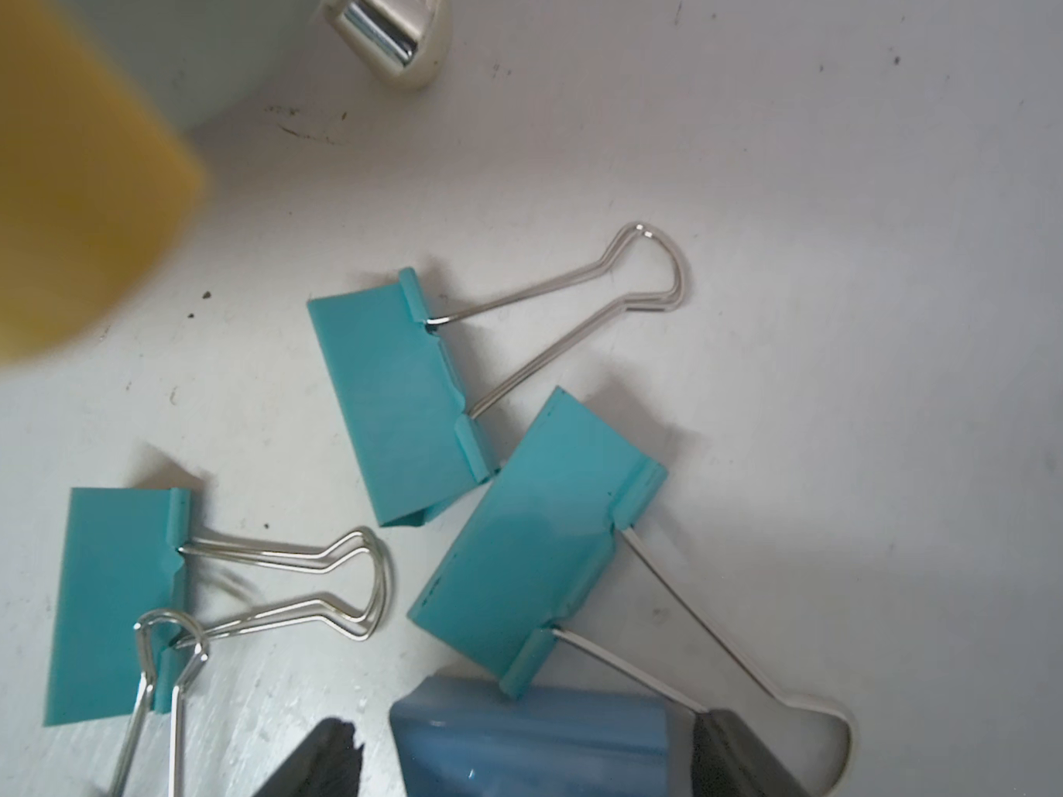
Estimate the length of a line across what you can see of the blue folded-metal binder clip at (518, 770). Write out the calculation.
True size: about 4.6 cm
Edges: (398, 758), (670, 785)
Size in the image = sqrt((670 - 398)^2 + (785 - 758)^2) = 273 px
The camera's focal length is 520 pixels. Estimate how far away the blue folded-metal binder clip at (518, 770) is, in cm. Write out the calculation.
Distance = focal length * true size / size in the image = 520 * 4.6 / 273 = 8.8 cm
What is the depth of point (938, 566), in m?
0.090
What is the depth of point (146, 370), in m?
0.140
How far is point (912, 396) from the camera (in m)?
0.096
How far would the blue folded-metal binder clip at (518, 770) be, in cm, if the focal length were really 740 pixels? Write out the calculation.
Distance = focal length * true size / size in the image = 740 * 4.6 / 273 = 12.5 cm
